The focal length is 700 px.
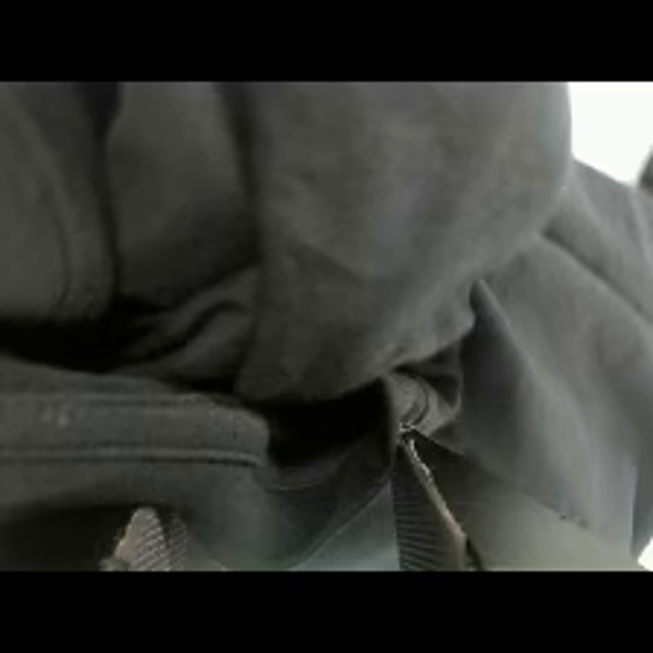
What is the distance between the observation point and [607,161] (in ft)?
0.844
